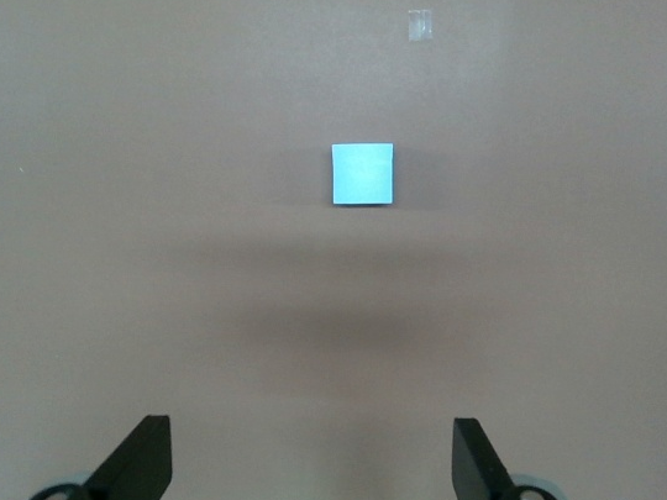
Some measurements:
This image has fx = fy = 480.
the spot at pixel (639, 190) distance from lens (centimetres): 53.2
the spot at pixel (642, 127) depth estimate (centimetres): 51.6
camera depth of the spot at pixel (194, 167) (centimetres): 54.8
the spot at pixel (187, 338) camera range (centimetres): 59.6
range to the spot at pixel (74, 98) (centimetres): 53.6
